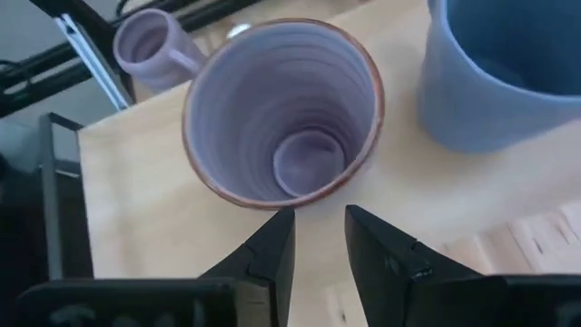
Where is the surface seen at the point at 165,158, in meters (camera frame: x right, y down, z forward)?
(-0.104, -0.006, 0.245)

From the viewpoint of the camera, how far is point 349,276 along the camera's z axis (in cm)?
19.7

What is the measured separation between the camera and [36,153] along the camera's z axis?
633 mm

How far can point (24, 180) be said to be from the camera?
2.267 feet

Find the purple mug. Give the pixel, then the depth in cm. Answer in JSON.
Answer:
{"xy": [282, 108], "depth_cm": 18.2}

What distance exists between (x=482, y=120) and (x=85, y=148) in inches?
11.99

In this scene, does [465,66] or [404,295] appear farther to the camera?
[465,66]

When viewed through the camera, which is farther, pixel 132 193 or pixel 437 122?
pixel 132 193

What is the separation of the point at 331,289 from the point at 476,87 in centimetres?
14.7

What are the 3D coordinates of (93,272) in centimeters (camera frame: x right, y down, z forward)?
(-16.0, 8.6, 23.6)

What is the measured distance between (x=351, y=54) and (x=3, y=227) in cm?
91.7

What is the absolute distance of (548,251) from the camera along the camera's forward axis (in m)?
0.30

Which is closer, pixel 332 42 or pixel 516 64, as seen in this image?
pixel 332 42

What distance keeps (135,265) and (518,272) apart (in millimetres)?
363

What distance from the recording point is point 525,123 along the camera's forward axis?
12.6cm

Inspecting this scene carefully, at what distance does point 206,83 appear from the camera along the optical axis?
0.442 ft

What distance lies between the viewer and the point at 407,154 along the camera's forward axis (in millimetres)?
207

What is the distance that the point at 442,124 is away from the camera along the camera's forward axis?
0.18 meters
